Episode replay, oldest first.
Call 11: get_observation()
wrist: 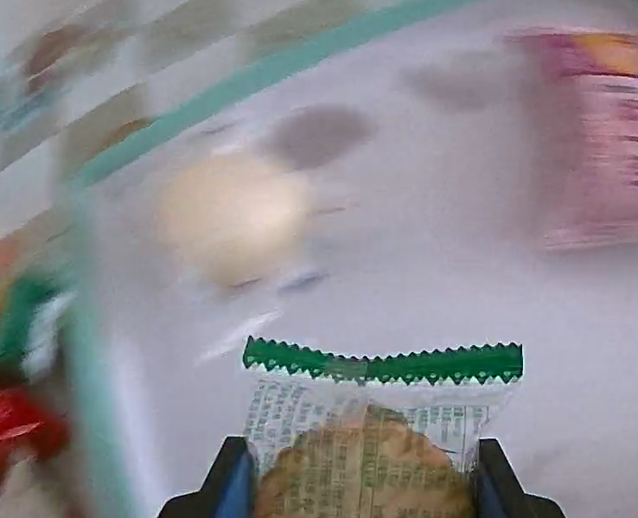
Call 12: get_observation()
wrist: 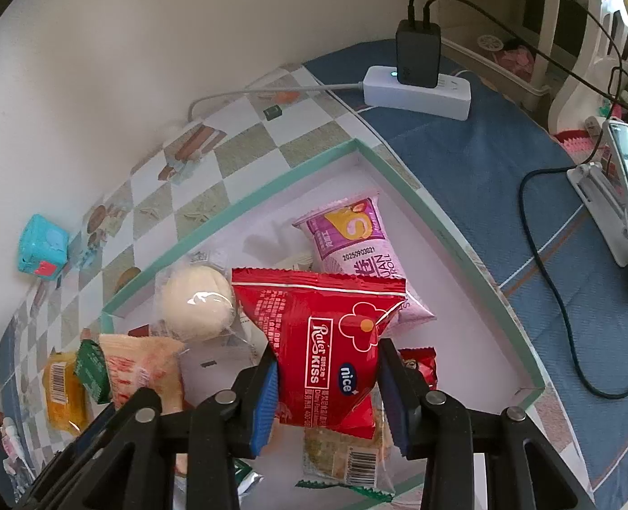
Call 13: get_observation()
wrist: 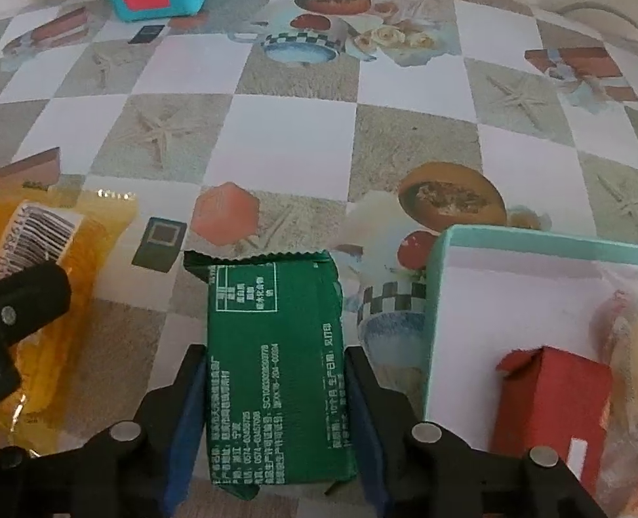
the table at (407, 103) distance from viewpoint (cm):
20.3
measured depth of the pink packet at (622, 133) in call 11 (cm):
15.3
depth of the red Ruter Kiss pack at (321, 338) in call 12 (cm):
10.0
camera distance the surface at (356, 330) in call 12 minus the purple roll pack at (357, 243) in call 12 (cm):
-6.3
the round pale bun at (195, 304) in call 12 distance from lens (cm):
17.4
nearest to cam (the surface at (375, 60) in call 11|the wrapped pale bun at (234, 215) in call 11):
wrapped pale bun at (234, 215) in call 11
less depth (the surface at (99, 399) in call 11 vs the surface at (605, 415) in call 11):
surface at (605, 415) in call 11
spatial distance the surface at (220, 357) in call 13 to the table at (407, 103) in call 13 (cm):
16.4
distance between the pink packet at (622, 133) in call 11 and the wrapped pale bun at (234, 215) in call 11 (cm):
13.6
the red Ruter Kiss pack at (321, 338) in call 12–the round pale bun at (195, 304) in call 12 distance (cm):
11.1
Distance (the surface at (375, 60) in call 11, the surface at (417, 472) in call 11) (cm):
19.2
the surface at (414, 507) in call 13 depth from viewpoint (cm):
6.7
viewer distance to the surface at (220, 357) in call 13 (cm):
11.0
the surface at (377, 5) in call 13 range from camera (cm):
24.0
